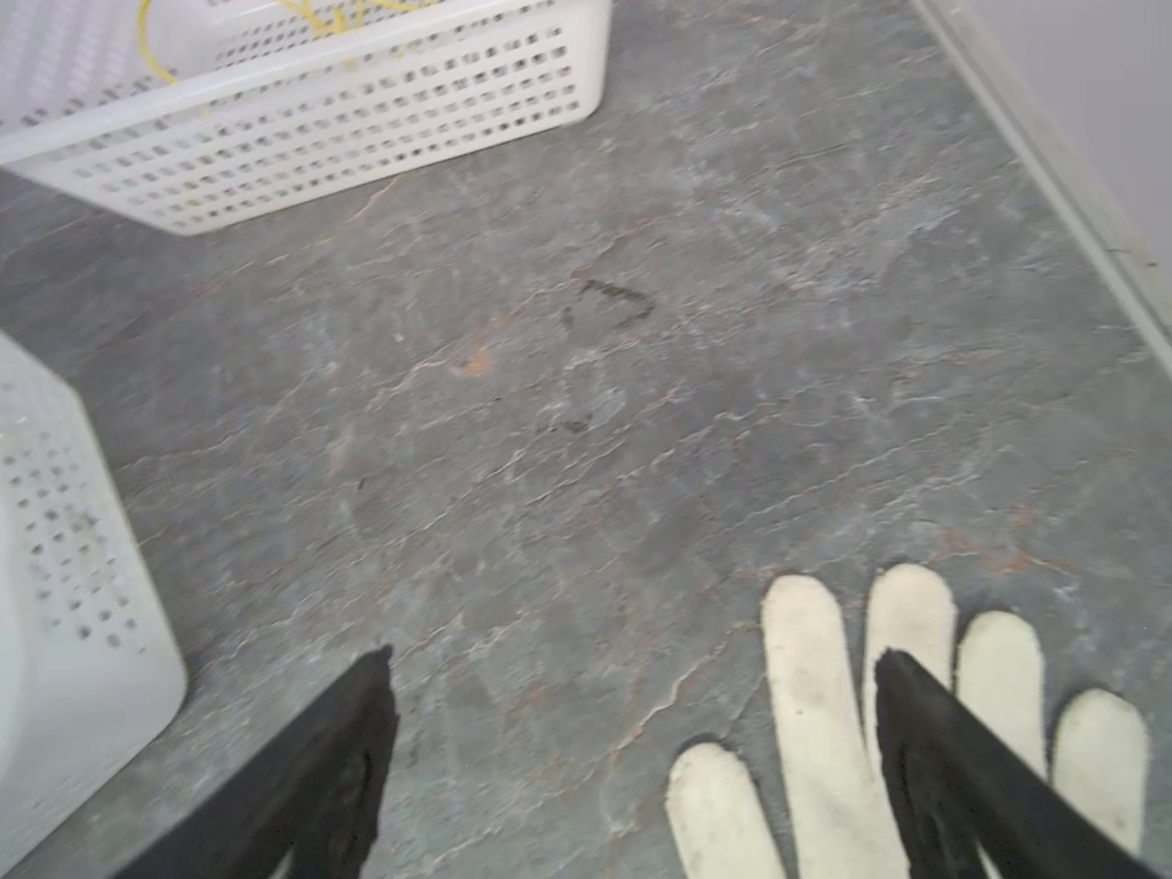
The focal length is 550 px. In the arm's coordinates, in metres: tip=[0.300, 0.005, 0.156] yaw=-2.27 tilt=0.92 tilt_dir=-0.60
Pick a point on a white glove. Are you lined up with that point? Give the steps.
White glove: pixel (840, 815)
Going straight down, the gripper lands at: (676, 665)
Error right in the image ≈ 0.056 m
Error up in the image ≈ -0.045 m
Image right, in the arm's axes = (cos(yaw), sin(yaw)) = (cos(-2.27), sin(-2.27)) = (-0.644, -0.765)
Image up, in the arm's axes = (-sin(yaw), cos(yaw)) = (0.765, -0.644)
Move = error right · image right + error up · image up = 0.056 · (-0.644, -0.765) + (-0.045) · (0.765, -0.644) = (-0.070, -0.014) m
Target = tip + move = (0.300, 0.005) + (-0.070, -0.014) = (0.230, -0.009) m
Length of the move = √((-0.070)² + (-0.014)²) = 0.071 m
Lined up (within 0.02 m)? 0.071 ≥ 0.02, so no
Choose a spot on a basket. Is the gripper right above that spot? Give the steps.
Basket: pixel (9, 538)
Going straight down, the gripper lands at: (676, 665)
Error right in the image ≈ -0.190 m
Error up in the image ≈ 0.035 m
Image right, in the arm's axes = (cos(yaw), sin(yaw)) = (cos(-2.27), sin(-2.27)) = (-0.644, -0.765)
Image up, in the arm's axes = (-sin(yaw), cos(yaw)) = (0.765, -0.644)
Move = error right · image right + error up · image up = -0.190 · (-0.644, -0.765) + 0.035 · (0.765, -0.644) = (0.149, 0.123) m
Target = tip + move = (0.300, 0.005) + (0.149, 0.123) = (0.449, 0.128) m
Length of the move = √(0.149² + 0.123²) = 0.193 m
Lined up (within 0.02 m)? 0.193 ≥ 0.02, so no
